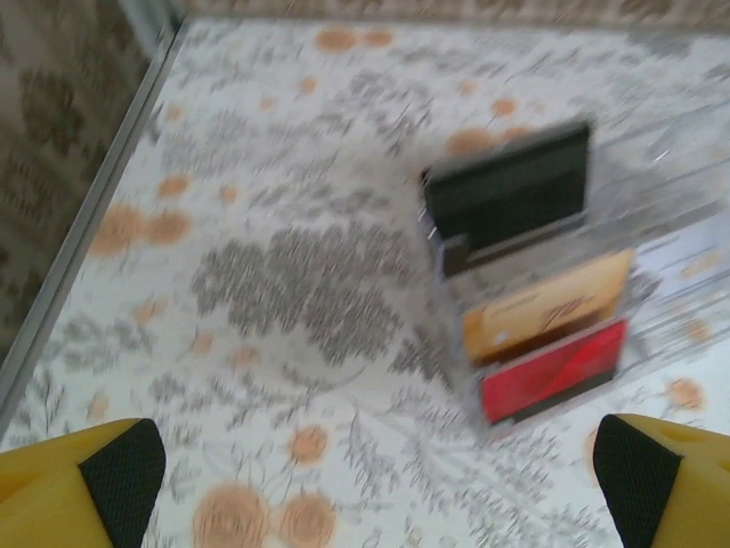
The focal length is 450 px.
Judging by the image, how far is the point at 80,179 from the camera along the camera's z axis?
39.3cm

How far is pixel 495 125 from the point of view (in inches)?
14.36

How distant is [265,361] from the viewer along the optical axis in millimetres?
275

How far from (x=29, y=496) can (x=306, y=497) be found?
0.647ft

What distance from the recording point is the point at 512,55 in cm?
40.7

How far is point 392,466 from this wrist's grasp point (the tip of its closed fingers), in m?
0.167

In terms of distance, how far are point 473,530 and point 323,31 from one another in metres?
0.434

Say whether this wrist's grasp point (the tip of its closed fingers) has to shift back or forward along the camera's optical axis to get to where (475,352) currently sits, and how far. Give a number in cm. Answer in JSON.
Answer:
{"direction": "forward", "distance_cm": 13.3}

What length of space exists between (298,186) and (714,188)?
0.313m

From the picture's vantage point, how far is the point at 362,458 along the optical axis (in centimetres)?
24.7

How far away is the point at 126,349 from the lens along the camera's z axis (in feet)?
0.921

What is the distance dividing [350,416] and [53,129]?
1.108 feet

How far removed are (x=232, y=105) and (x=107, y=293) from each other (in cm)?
19.0

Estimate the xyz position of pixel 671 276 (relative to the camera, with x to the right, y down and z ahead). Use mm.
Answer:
(165, 1, 240)

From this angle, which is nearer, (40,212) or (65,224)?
(40,212)

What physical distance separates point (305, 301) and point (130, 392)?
0.119 meters

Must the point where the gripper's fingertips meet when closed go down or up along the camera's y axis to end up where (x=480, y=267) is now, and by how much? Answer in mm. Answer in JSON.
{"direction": "up", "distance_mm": 38}

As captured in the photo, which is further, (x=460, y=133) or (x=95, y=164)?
(x=95, y=164)

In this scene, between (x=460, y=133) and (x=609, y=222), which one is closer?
(x=609, y=222)

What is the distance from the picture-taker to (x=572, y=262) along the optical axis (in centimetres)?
21.9

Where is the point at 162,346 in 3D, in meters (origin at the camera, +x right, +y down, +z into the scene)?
(-0.131, 0.046, 0.281)

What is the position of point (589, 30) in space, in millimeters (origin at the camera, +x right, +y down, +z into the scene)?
(212, -235, 423)

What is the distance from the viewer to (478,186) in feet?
0.657

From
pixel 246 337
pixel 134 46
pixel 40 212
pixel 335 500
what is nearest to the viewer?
pixel 335 500

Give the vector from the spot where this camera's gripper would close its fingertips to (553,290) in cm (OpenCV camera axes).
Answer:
(8.8, -2.7, 12.2)

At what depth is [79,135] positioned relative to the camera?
39.0 centimetres

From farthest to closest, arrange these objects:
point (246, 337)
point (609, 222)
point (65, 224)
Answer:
point (65, 224)
point (609, 222)
point (246, 337)
